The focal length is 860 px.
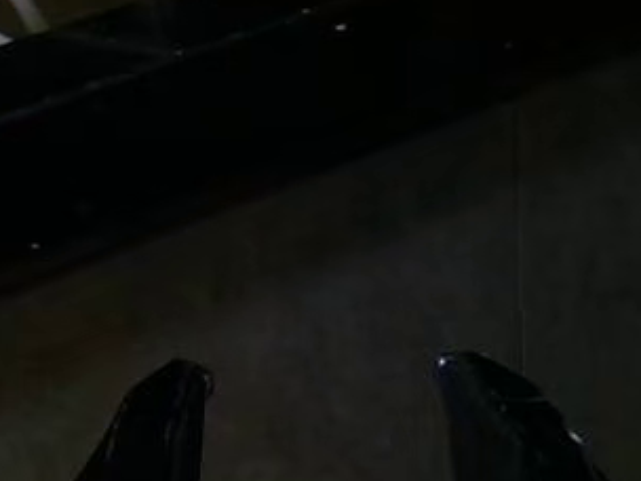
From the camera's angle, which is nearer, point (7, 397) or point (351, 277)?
point (7, 397)

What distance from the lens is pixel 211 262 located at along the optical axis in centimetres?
29.2

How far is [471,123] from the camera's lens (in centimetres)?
32.2

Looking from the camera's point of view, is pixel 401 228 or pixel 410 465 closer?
pixel 401 228

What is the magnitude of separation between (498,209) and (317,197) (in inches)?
3.42

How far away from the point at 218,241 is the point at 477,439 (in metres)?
0.20

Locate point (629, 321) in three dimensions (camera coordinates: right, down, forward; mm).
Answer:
(150, 40, 426)

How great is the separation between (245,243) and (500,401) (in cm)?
21.2

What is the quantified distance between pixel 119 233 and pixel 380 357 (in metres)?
0.14

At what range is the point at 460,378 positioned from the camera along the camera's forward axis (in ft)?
0.33

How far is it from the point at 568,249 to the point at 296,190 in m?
0.15

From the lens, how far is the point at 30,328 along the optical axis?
26.8 centimetres

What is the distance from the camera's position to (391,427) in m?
0.38

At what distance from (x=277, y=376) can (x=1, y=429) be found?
105mm

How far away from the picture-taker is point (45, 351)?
0.902 ft

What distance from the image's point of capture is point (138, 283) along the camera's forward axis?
281mm

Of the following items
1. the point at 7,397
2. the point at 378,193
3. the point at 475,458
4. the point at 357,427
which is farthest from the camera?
the point at 357,427

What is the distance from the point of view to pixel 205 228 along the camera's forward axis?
0.28 meters

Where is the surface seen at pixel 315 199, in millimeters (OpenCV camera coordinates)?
(-2, -14, 301)

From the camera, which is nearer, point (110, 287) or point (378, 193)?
point (110, 287)

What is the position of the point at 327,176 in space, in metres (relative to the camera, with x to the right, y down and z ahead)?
(0.002, -0.022, 0.300)

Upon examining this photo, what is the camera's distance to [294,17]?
0.810 ft

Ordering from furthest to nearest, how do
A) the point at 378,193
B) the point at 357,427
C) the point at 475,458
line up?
the point at 357,427 > the point at 378,193 > the point at 475,458
